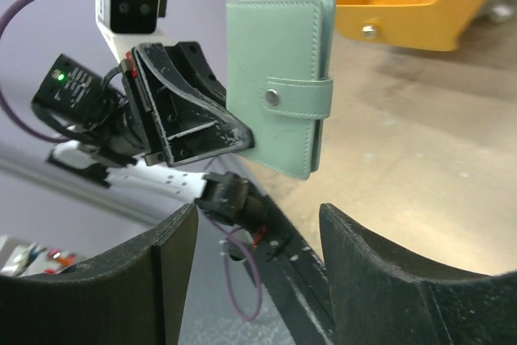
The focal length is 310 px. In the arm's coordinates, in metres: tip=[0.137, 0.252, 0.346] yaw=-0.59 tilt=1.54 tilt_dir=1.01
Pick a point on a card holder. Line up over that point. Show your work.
Card holder: pixel (279, 88)
Going straight down, the gripper lands at: (458, 319)
Offset right in the image ≈ 0.020 m (measured in the arm's xy plane; from this camera angle, the point appears left of the landing spot)
Offset up in the image ≈ 0.071 m
Image right, in the arm's axes = (cos(yaw), sin(yaw)) = (cos(-0.59), sin(-0.59)) = (0.831, -0.556)
Image up, in the arm's axes = (-sin(yaw), cos(yaw)) = (0.556, 0.831)
Move = offset right × image right + offset up × image up = 0.020 × (0.831, -0.556) + 0.071 × (0.556, 0.831) = (0.056, 0.048) m
Target = tip + move = (0.137, 0.252) + (0.056, 0.048) = (0.193, 0.300) m
Length of the move = √(0.056² + 0.048²) = 0.074 m
Lined up before moving (within 0.02 m)? 0.074 ≥ 0.02, so no
